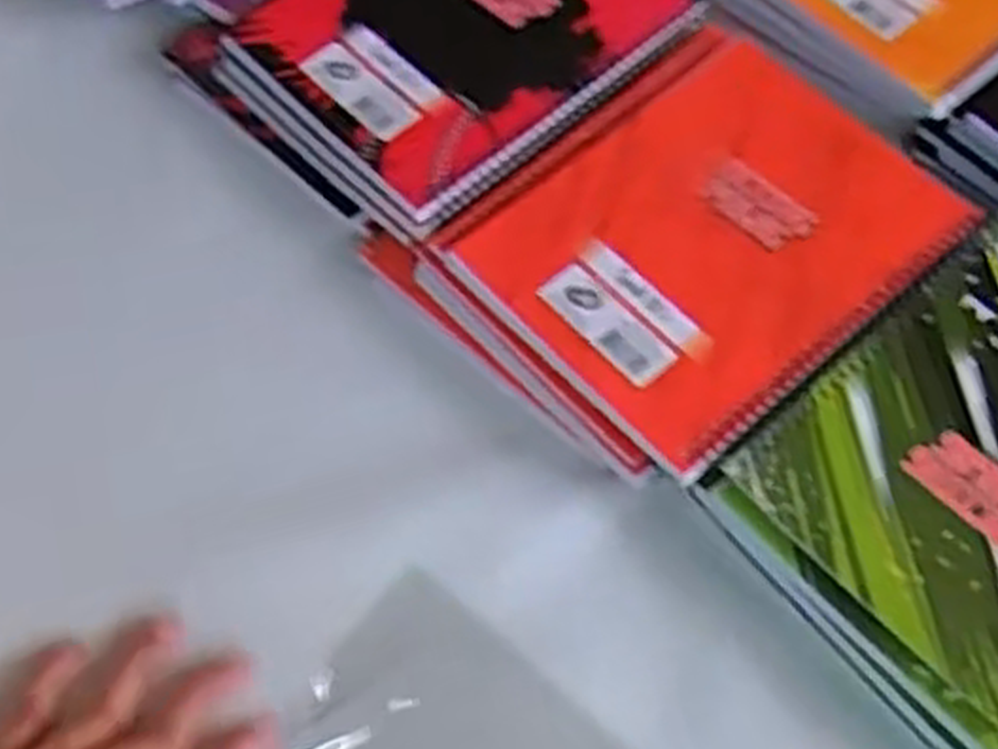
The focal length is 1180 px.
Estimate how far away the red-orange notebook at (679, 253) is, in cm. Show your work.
Edges: (559, 376), (854, 116)
Actual span ≈ 18.0 cm
Apparent span = √((854 − 559)² + (376 − 116)²) = 393 px
Depth = focal length × actual span / apparent span = 1180 × 18.0 / 393 = 54.0 cm
